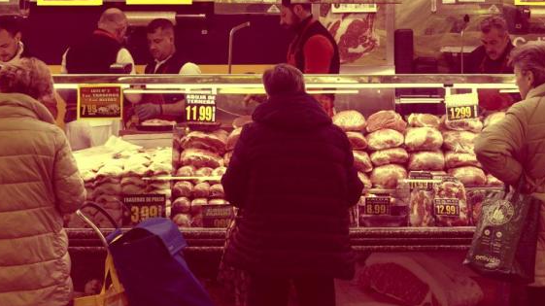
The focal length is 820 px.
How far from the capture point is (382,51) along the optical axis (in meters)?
7.67

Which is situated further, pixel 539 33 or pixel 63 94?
pixel 539 33

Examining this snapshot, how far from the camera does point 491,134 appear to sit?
366 centimetres

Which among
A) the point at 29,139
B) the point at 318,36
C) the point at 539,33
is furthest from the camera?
the point at 539,33

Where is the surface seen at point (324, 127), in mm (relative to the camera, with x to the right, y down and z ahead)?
(234, -112, 3646)

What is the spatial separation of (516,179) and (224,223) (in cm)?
149

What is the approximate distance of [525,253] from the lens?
360cm

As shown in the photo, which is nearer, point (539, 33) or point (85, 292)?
point (85, 292)

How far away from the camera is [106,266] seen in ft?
12.4

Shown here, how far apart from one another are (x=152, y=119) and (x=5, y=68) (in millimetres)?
1116

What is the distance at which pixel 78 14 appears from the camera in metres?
9.23

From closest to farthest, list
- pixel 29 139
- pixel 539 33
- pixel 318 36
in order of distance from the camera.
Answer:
pixel 29 139 → pixel 318 36 → pixel 539 33

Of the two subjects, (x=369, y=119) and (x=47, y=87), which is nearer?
(x=47, y=87)

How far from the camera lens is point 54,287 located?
353 cm

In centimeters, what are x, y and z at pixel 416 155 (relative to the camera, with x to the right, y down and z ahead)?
(78, 2, 444)

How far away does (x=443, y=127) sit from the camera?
184 inches

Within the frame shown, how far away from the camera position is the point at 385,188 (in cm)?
431

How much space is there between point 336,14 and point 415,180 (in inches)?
140

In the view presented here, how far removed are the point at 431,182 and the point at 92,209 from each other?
1.79 metres

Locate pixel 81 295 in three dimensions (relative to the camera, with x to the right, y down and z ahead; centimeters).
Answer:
(-99, 74, 430)

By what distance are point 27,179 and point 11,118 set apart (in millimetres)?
276

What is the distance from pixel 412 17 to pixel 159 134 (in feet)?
16.4

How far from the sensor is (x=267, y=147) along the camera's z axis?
3591 mm
